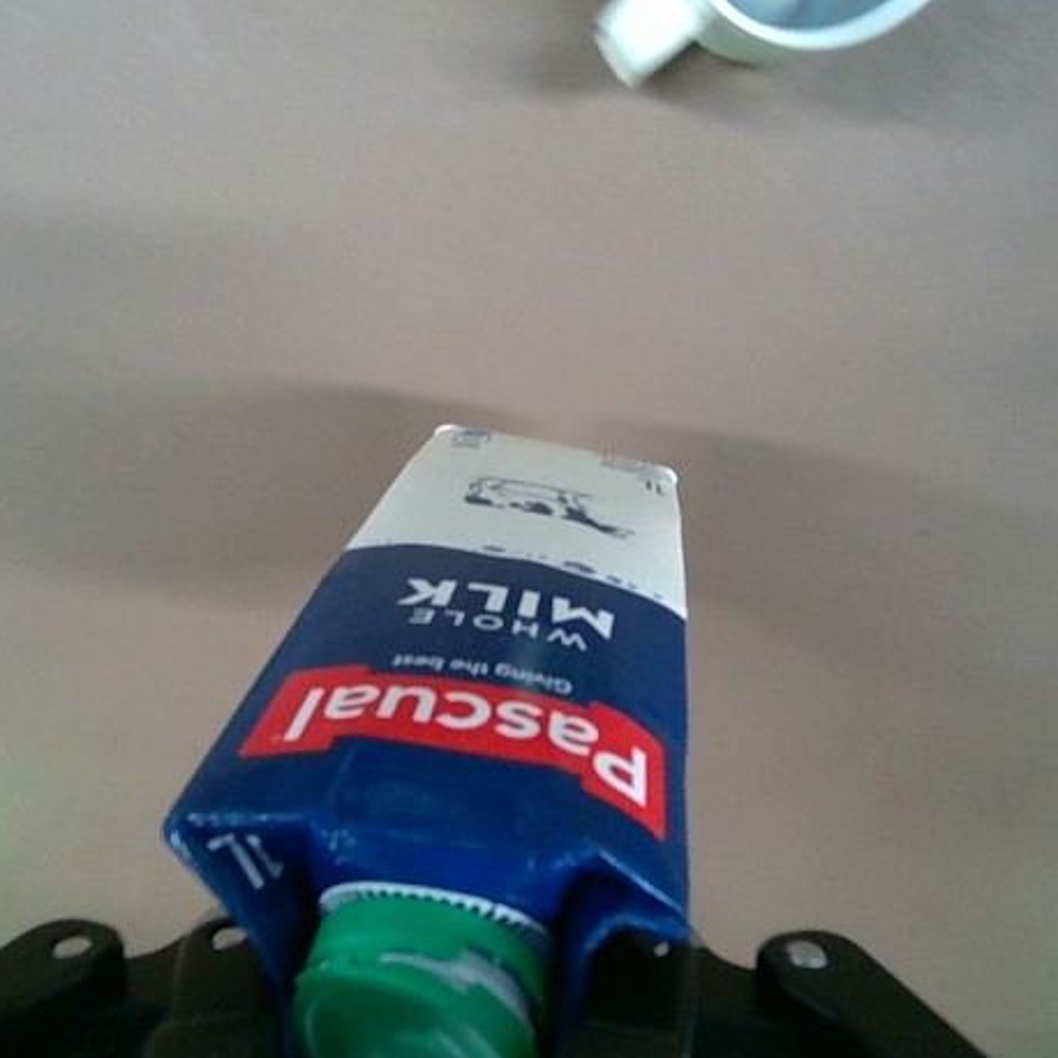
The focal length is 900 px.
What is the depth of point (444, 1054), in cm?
9.9
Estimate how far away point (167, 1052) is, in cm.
8.7
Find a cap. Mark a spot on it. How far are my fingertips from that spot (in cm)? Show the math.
Where the fingertips would meet: pixel (456, 900), depth ≈ 16.4 cm
Cap: pixel (421, 996), depth ≈ 9.8 cm
Ahead = object depth − fingertip depth = 9.8 − 16.4 = -6.6 cm
Right of the fingertips ≈ 0.0 cm
Down from the fingertips ≈ -1.4 cm
Straight-line distance = √(ahead² + right² + down²) = √((-6.6)² + 0.0² + (-1.4)²) = 6.7 cm
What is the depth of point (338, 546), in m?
0.42
